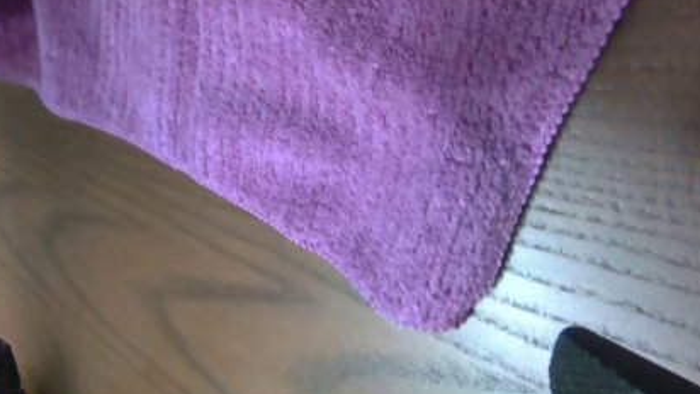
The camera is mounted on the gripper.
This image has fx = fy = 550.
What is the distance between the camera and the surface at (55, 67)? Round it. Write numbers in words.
twenty-six centimetres
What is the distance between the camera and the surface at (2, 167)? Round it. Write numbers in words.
thirty-four centimetres
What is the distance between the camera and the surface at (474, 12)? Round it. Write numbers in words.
fourteen centimetres
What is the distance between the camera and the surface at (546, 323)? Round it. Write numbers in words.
fifteen centimetres
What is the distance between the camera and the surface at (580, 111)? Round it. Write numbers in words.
thirteen centimetres
